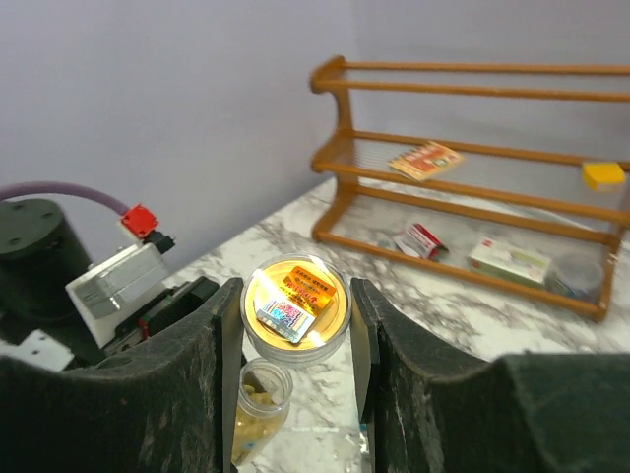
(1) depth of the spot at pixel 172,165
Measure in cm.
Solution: 73.4 cm.
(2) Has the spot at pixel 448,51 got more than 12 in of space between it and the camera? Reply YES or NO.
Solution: YES.
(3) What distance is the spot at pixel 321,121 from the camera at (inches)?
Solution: 36.1 in.
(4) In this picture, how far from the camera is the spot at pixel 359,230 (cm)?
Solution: 78.9 cm.
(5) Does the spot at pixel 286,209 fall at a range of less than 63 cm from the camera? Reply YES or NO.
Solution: NO.
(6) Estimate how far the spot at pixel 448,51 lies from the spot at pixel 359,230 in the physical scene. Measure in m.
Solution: 0.377 m.
